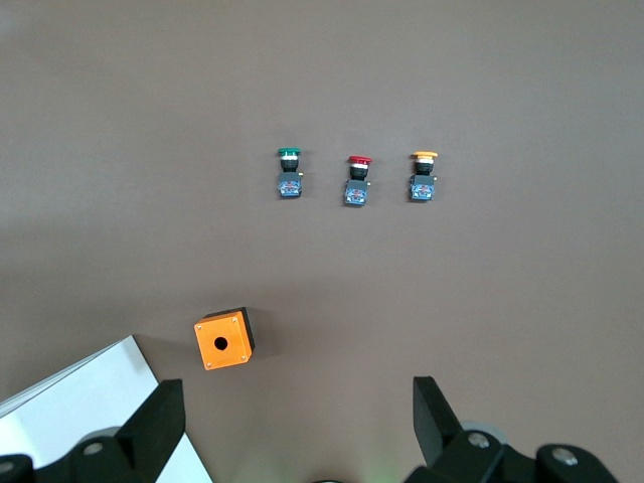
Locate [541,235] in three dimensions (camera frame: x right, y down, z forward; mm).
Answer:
(367, -12, 652)

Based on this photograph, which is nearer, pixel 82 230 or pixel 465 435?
pixel 465 435

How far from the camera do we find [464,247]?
0.66 m

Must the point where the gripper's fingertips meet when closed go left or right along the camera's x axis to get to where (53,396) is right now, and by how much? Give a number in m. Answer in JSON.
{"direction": "left", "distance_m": 0.317}

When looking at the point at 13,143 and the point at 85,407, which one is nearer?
the point at 85,407

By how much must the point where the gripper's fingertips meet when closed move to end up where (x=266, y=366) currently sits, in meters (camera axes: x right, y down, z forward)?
(-0.092, 0.159, 0.524)

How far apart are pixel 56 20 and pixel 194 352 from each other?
1.991 ft

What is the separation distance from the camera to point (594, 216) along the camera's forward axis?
64.6 centimetres

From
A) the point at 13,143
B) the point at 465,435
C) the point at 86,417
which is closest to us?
the point at 465,435

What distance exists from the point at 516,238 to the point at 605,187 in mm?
167

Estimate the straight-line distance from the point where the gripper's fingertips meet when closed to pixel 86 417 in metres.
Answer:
0.48

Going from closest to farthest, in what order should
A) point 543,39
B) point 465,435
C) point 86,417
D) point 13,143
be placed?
point 465,435 → point 86,417 → point 543,39 → point 13,143

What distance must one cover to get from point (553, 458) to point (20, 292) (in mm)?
843

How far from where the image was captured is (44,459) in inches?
16.60

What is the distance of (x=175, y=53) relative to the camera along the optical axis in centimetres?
64.3

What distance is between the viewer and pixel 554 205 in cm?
64.7

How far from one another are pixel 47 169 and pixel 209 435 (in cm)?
54.9

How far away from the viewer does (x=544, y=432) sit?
26.90 inches

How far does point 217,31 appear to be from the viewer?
25.10 inches

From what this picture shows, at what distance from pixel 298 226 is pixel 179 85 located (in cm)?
30.9

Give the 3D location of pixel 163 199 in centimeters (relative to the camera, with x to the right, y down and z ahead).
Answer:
(-27.6, -7.4, 66.6)

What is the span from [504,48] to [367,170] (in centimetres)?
29.4

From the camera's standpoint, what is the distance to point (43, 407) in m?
0.45

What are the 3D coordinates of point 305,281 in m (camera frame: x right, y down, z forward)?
(-0.033, 0.066, 0.672)

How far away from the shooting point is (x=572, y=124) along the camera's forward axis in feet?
2.08

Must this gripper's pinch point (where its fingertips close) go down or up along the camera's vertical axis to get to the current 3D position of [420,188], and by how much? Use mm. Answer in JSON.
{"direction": "up", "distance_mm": 148}
